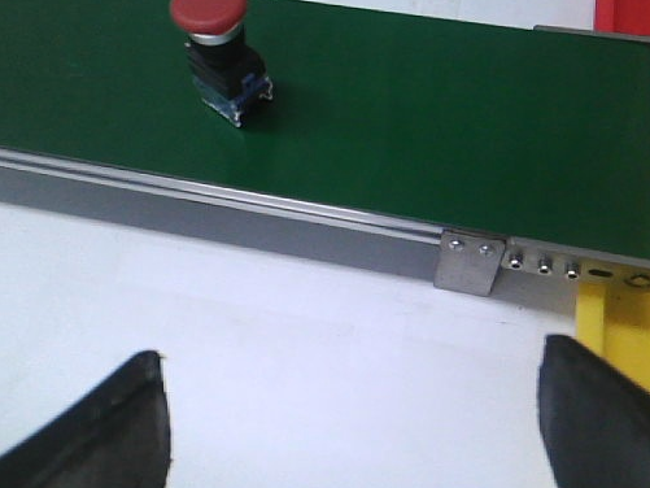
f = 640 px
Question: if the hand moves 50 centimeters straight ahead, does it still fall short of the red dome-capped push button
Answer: No.

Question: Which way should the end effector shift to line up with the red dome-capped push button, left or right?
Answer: Relative to the gripper, the red dome-capped push button is on the left.

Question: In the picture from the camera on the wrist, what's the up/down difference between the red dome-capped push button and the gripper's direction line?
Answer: According to the wrist camera, the red dome-capped push button sits relative to the claw's center line at 5.8 centimeters up.

